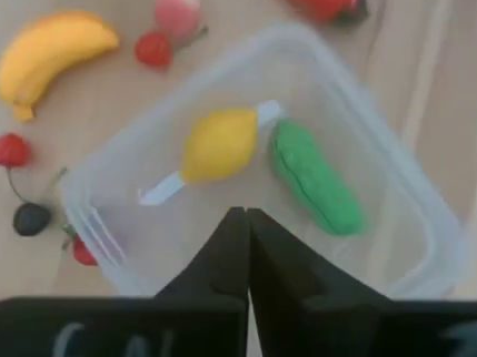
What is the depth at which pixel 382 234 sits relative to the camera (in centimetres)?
26.5

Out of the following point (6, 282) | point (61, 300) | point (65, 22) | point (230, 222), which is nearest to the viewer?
point (61, 300)

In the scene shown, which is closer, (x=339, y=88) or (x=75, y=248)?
(x=75, y=248)

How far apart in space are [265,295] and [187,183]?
187mm

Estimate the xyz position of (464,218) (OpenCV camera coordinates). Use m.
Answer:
(0.158, 0.028, 0.267)

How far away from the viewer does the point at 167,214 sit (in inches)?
10.27

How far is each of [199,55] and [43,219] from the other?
0.532 feet

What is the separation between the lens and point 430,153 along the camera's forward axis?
0.266 meters

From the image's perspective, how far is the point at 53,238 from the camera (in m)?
0.259

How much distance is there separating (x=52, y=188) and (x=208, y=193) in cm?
11.8

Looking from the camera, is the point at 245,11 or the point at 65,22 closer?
the point at 65,22

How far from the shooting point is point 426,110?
0.869 ft

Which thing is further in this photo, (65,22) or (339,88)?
(339,88)

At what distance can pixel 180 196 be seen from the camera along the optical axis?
0.261 m

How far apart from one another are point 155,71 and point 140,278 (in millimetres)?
153

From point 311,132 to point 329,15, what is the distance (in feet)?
0.265

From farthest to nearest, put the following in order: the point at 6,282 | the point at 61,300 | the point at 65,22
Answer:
1. the point at 6,282
2. the point at 65,22
3. the point at 61,300

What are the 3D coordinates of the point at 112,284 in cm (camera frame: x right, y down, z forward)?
(-9.4, 7.9, 26.1)

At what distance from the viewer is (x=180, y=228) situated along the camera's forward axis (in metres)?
0.261

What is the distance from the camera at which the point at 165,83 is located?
259 mm

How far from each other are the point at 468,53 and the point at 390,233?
0.138m

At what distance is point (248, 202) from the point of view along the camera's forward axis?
262mm

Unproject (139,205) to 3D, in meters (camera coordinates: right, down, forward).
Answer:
(-0.073, 0.020, 0.261)
